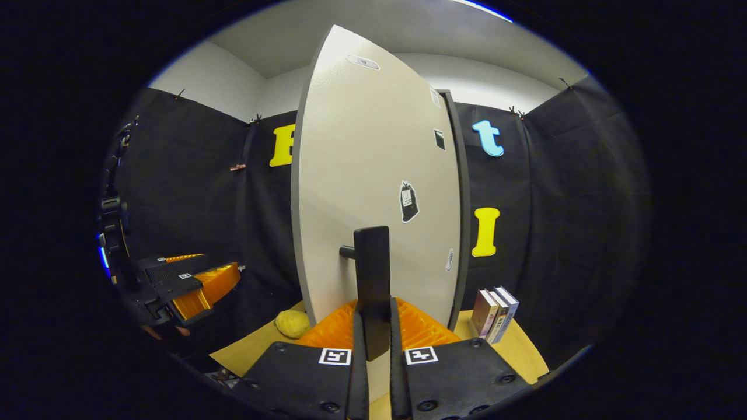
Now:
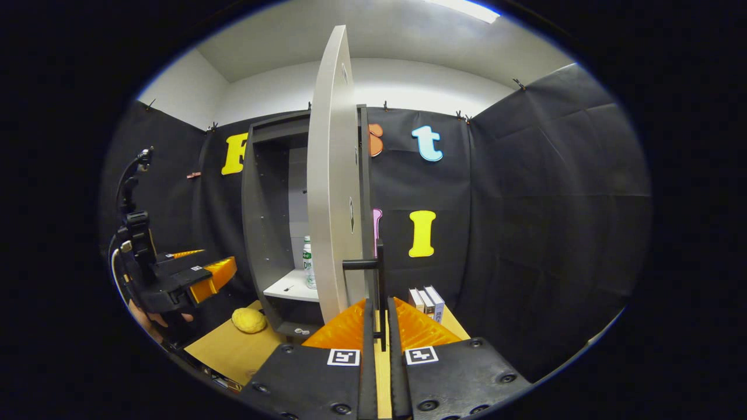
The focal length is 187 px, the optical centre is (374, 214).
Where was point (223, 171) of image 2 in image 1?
[271, 163]
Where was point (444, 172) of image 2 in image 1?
[505, 168]
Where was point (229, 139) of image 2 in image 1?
[276, 130]
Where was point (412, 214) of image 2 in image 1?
[477, 212]
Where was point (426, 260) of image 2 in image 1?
[488, 260]
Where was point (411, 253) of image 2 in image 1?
[474, 252]
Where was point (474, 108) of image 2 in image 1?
[527, 105]
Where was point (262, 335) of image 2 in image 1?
hidden
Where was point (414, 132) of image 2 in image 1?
[475, 126]
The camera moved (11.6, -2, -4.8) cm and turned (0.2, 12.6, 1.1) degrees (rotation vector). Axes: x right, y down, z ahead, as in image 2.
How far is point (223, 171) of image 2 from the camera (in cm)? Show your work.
Match in image 1: (271, 163)
Lens distortion: too large to triangulate
Depth ≈ 71.3 cm
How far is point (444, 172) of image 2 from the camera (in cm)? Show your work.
Match in image 1: (505, 168)
Lens distortion: too large to triangulate
Depth ≈ 96.8 cm
